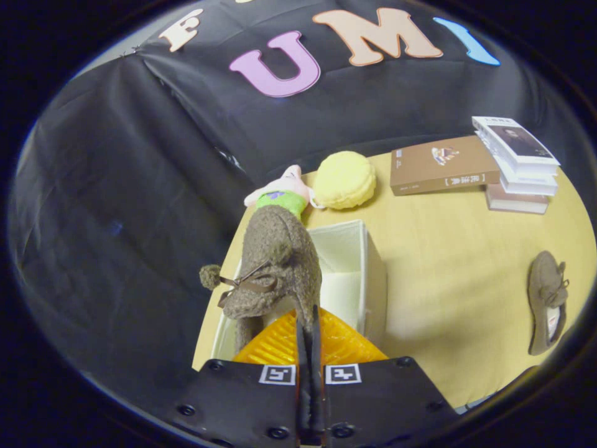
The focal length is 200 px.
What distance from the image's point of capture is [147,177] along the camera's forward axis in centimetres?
54.0

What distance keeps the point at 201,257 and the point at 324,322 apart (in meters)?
0.651

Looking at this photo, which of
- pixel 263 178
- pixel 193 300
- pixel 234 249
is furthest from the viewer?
pixel 263 178

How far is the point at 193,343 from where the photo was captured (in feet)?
1.624

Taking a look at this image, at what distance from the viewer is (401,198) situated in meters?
0.446

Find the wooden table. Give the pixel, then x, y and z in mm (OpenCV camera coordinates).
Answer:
(455, 261), at (291, 78, 292)

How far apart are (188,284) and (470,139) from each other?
976 millimetres

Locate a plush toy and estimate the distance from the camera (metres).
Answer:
[281,193], 0.540 metres

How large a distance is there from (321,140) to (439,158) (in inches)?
19.66

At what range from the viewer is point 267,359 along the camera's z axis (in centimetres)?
7.8

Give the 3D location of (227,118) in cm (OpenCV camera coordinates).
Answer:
(-31.3, -52.6, 74.0)

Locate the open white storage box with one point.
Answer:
(371,274)

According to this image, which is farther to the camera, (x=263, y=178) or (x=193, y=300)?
(x=263, y=178)

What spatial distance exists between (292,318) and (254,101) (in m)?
0.854

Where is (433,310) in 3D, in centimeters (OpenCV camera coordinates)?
(23.0, 17.0, 26.4)

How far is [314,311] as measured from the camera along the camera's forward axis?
124 millimetres

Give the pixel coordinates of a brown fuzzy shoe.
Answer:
[275, 261]

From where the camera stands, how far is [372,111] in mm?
603

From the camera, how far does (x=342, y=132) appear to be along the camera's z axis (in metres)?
0.719

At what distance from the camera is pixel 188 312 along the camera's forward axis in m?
0.530

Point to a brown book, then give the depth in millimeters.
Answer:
(443, 165), 371 millimeters

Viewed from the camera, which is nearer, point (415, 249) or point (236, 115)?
point (415, 249)

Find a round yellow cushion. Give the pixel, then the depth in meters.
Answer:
(344,180), 0.454 meters
